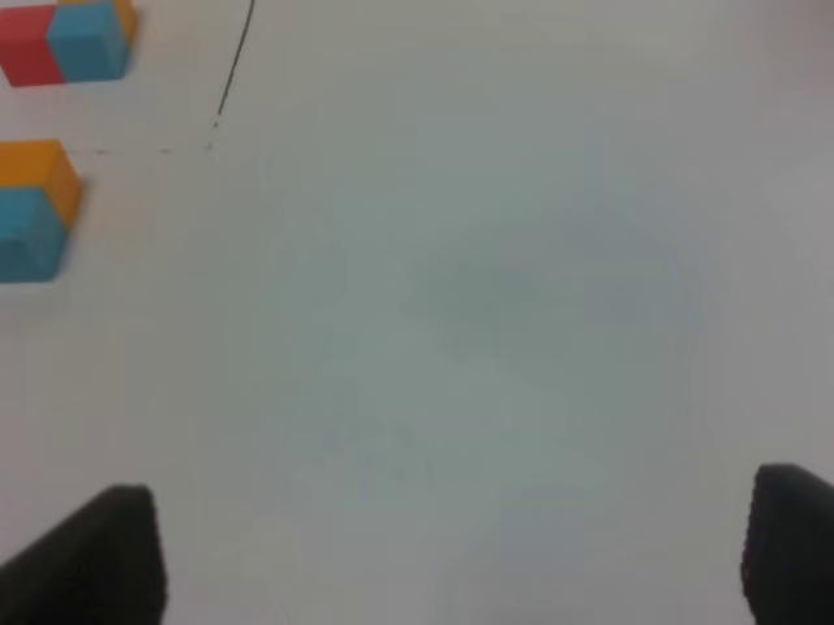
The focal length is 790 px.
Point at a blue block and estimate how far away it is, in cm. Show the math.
Pixel: (87, 44)
Edges: (50, 44), (124, 38)
Span in pixels = sqrt((124 - 50)^2 + (44 - 38)^2) = 74 px
Physical span: about 4.7 cm
Distance from the camera = focal length * physical span / span in pixels = 790 * 4.7 / 74 = 50.2 cm
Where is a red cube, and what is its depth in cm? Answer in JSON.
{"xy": [28, 61], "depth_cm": 51.1}
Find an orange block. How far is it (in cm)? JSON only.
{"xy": [30, 163], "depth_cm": 42.5}
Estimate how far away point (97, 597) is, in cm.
9.9
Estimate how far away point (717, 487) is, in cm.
34.4
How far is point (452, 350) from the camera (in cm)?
39.1
